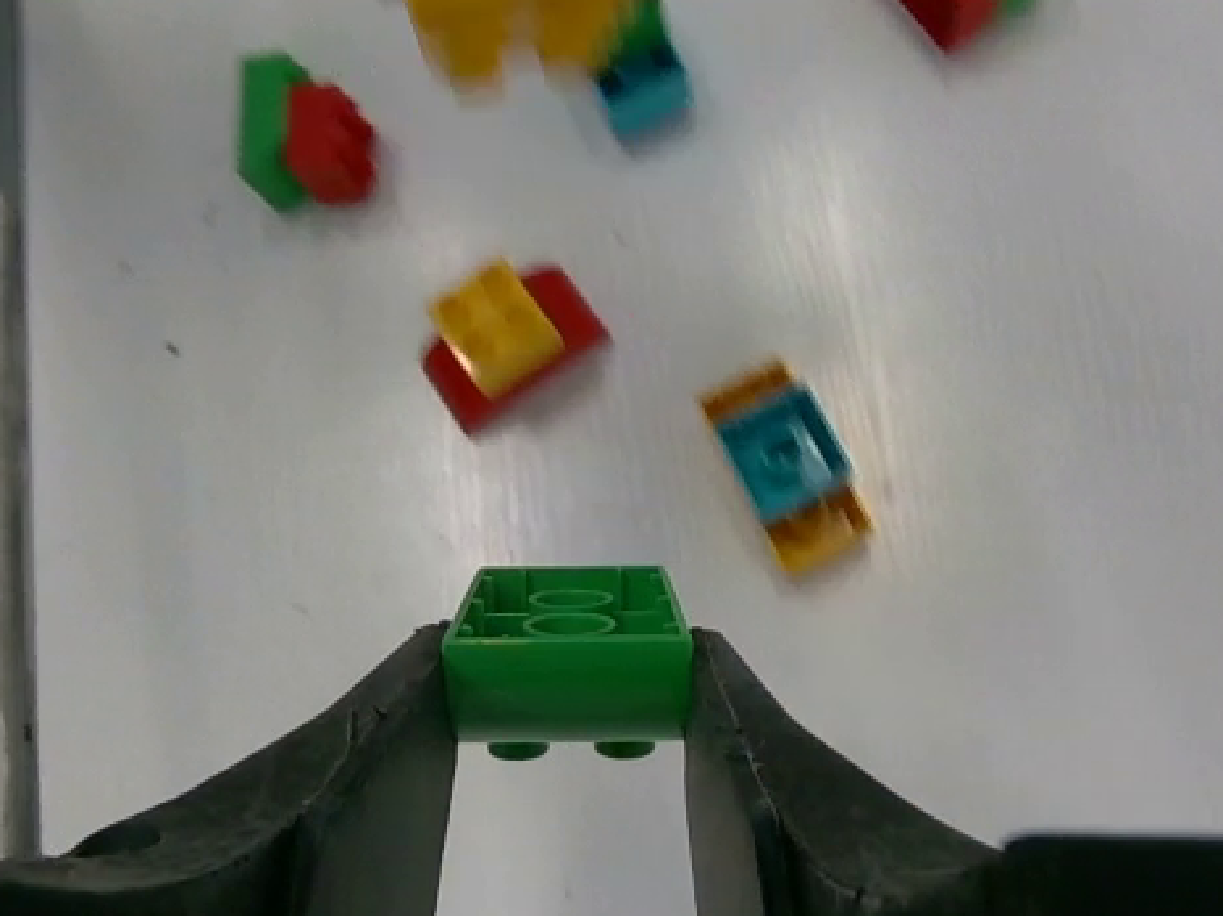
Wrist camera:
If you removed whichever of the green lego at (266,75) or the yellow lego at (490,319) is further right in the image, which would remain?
the green lego
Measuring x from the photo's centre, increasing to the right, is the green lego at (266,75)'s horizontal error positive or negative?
negative
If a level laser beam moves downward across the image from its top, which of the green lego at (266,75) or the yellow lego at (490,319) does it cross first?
the green lego
